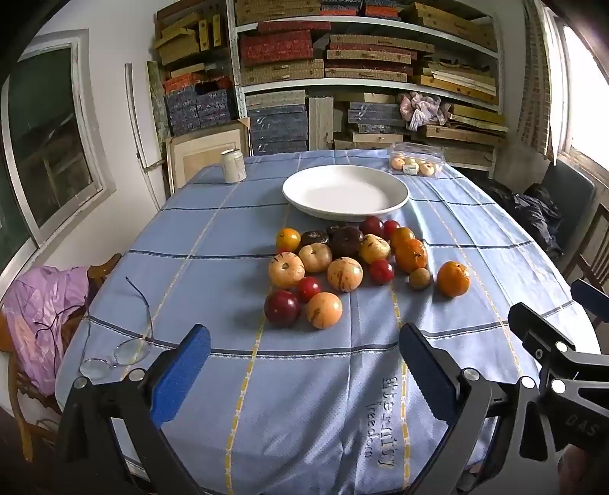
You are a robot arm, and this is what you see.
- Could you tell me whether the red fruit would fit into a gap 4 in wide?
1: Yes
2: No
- 1
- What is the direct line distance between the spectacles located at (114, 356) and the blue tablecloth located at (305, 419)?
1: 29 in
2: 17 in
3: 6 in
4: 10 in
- 4
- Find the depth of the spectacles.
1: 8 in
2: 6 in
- 1
